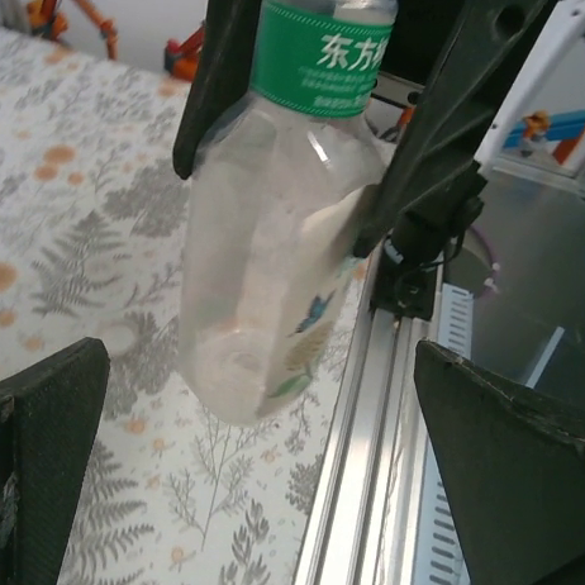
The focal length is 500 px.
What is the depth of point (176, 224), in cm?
60.0
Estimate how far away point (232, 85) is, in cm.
17.2
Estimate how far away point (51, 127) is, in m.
0.690
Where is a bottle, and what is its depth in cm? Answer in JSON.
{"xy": [289, 166], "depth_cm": 15.7}
